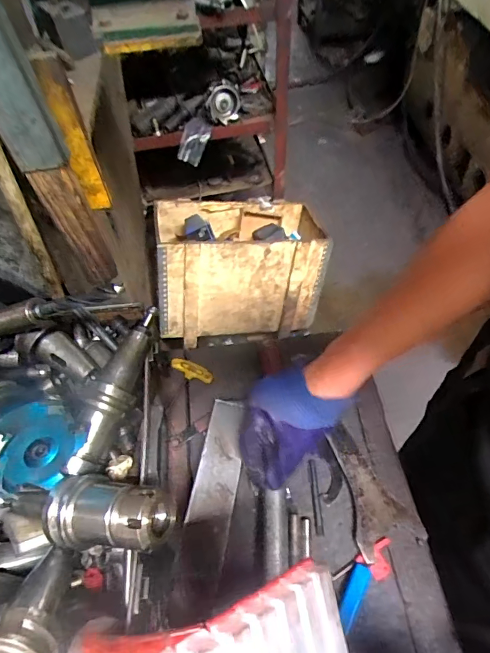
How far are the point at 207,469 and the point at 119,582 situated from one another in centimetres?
12.9

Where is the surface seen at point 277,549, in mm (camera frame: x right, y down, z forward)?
(32, 218, 403)

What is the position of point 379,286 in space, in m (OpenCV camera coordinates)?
(0.520, -0.153, 1.593)

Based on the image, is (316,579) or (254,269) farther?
(254,269)

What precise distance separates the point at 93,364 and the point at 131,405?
3.03 inches

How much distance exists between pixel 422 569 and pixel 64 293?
48.2cm

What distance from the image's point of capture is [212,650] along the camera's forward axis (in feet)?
0.568

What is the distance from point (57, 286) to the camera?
0.471 metres

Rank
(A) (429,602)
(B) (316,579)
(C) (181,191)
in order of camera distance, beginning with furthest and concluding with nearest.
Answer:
(C) (181,191) > (A) (429,602) > (B) (316,579)

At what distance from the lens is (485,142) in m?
1.561

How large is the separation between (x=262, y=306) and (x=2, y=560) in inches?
39.57

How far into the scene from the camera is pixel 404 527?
0.427 m

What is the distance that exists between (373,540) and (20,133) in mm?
483

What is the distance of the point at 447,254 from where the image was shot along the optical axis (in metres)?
0.361

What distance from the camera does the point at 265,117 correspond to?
117.9cm

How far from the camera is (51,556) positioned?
353 millimetres

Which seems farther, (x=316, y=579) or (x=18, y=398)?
(x=18, y=398)

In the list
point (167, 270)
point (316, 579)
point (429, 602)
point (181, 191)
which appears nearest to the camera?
point (316, 579)

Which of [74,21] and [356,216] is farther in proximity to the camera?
[356,216]

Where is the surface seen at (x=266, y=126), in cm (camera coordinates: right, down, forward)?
(6.1, -58.0, 119.6)

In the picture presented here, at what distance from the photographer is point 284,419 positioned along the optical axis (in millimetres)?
387

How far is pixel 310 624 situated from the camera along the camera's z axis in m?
0.214

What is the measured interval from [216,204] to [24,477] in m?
1.106
